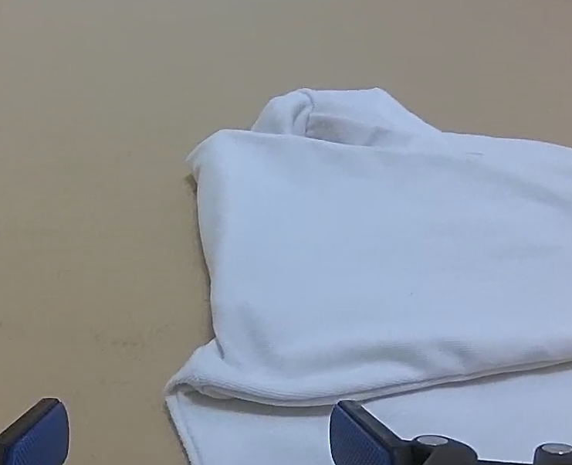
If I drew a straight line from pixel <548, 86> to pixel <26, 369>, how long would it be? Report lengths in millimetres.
474 millimetres
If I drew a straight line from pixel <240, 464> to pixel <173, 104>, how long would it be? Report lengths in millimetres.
290 millimetres
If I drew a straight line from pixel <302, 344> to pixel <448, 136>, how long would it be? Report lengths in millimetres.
193 millimetres
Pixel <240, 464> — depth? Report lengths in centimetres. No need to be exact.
21 centimetres
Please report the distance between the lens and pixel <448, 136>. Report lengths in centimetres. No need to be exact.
37 centimetres
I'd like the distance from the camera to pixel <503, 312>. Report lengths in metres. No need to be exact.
0.26 metres
